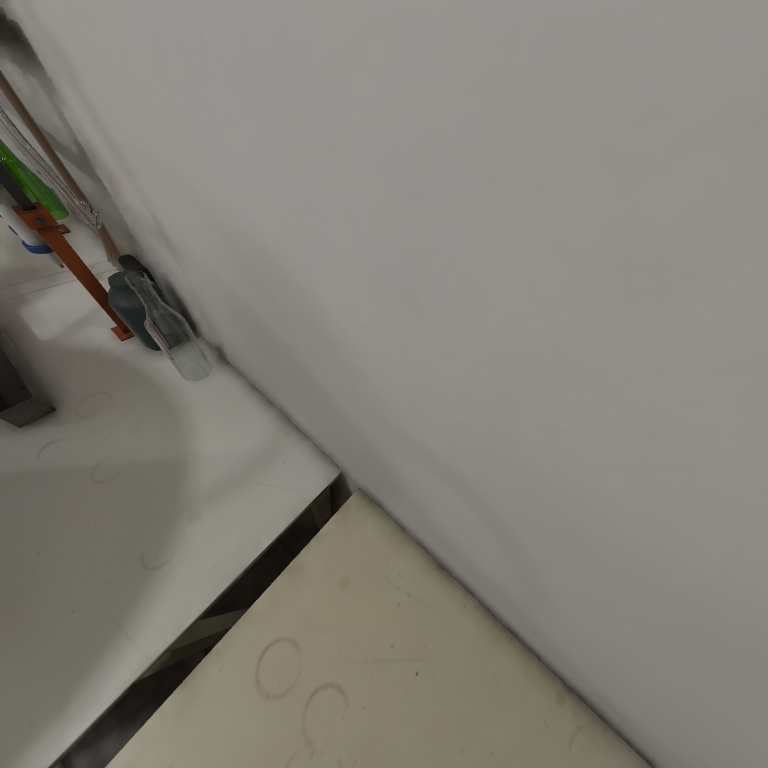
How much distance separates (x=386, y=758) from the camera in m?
0.376

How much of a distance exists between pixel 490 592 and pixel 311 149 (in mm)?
581

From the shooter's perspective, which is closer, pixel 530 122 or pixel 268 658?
pixel 530 122

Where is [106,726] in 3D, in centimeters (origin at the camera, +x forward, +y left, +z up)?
(90.4, 90.6, -111.8)

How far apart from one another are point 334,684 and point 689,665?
42.9 centimetres

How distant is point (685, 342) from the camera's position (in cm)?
11.3

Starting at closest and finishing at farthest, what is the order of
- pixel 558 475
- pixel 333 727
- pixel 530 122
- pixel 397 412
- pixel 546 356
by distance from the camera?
pixel 530 122 < pixel 546 356 < pixel 558 475 < pixel 397 412 < pixel 333 727

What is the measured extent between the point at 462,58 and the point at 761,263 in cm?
12.8

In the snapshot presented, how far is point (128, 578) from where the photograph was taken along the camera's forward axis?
0.447 m

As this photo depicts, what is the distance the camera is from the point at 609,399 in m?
0.145

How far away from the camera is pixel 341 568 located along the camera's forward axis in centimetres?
49.3

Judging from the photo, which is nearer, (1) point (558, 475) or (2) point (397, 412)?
(1) point (558, 475)

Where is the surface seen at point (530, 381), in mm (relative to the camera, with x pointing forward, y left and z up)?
(170, -90, 2)

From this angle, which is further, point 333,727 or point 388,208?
point 333,727

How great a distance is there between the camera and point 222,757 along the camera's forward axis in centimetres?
35.9

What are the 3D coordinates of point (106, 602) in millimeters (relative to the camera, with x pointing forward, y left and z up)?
(428, 429, -338)

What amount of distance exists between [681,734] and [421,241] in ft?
1.858

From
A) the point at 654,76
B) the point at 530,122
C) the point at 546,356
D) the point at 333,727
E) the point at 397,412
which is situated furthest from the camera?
the point at 333,727

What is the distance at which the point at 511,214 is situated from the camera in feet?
0.415

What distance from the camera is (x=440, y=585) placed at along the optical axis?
499mm

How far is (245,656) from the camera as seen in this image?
414mm

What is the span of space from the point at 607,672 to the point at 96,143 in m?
1.012

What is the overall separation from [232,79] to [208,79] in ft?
0.107
